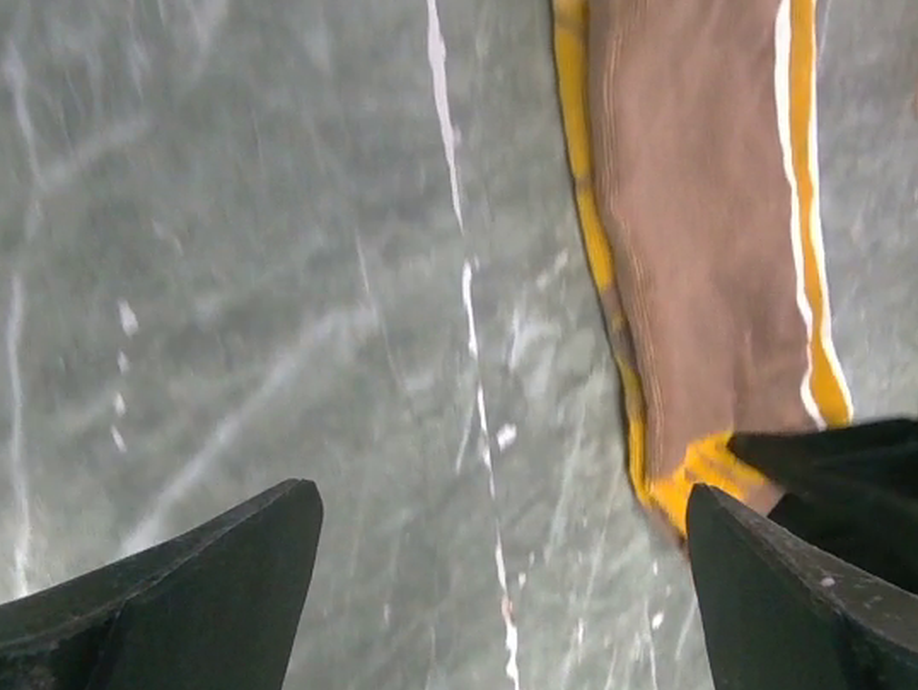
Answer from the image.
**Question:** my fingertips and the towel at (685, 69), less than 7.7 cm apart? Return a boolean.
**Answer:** false

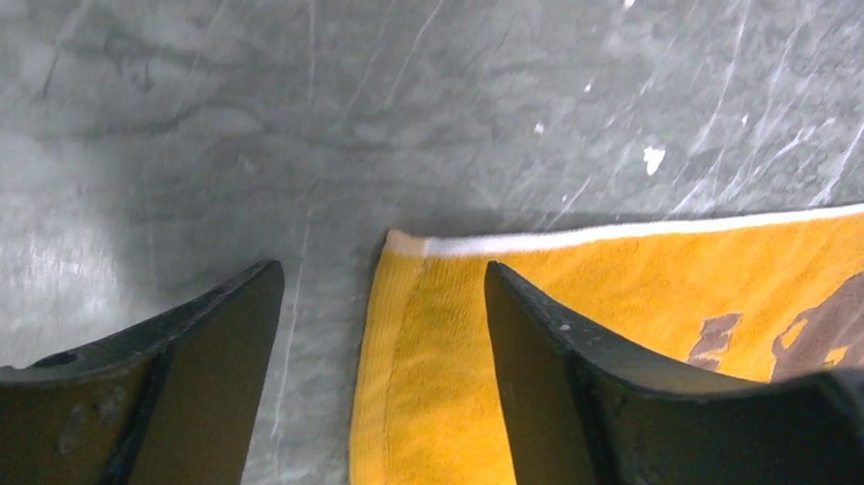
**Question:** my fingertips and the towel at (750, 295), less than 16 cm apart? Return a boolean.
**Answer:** false

